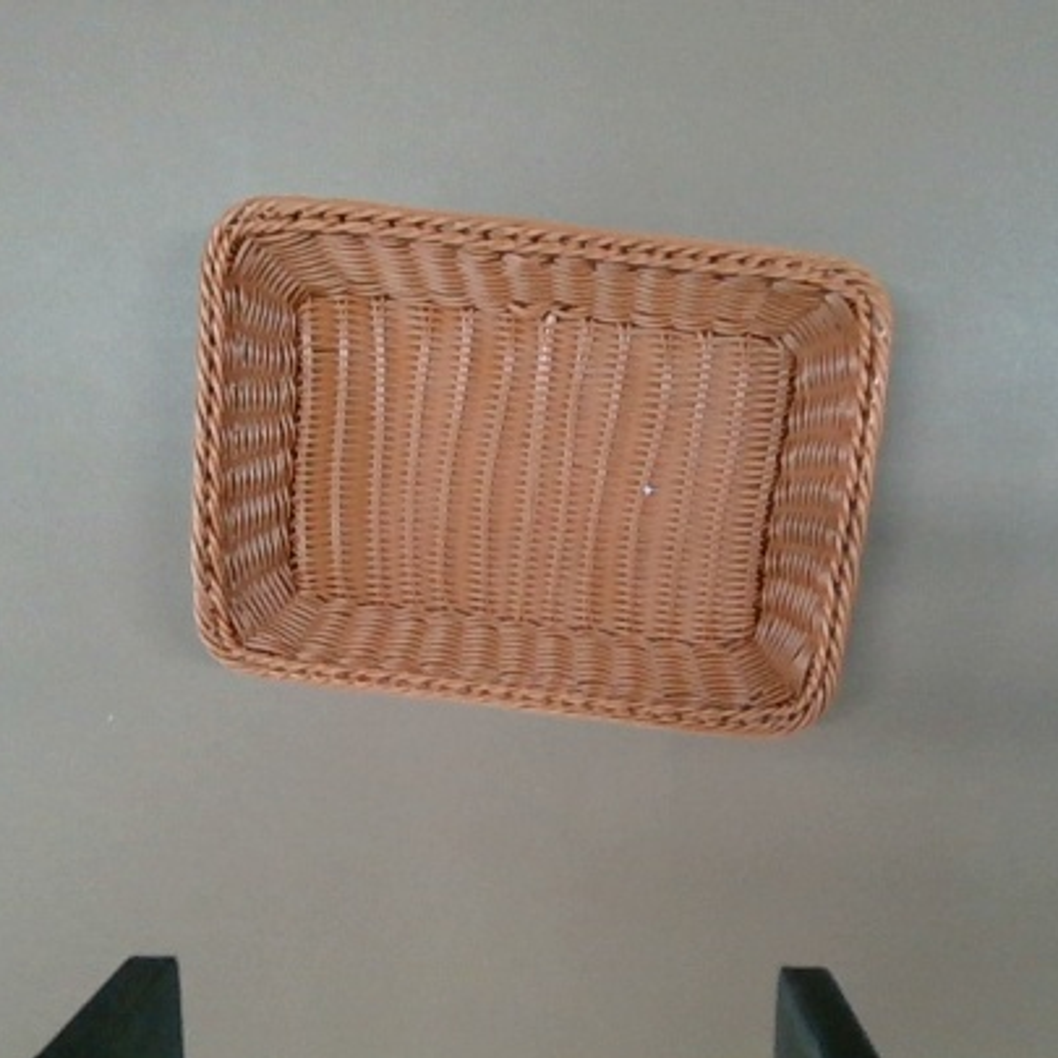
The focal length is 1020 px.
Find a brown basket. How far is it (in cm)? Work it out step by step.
Position in the image: (526, 463)
Opposite edges: (198, 427), (865, 505)
Size in pixels = sqrt((865 - 198)^2 + (505 - 427)^2) = 672 px
Actual size ≈ 34.4 cm
Distance from the camera = focal length * actual size / size in pixels = 1020 * 34.4 / 672 = 52.2 cm
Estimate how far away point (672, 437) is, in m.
0.566
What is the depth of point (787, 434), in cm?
56.2
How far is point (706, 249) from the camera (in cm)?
49.0
